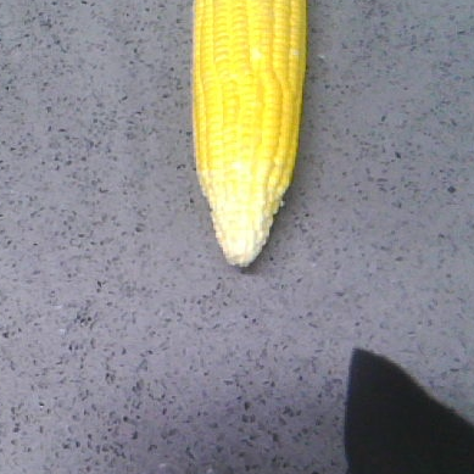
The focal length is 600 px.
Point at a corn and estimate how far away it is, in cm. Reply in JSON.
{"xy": [250, 18], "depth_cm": 24.9}
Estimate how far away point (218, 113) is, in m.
0.238
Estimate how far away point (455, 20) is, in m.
0.310
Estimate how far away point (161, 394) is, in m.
0.228
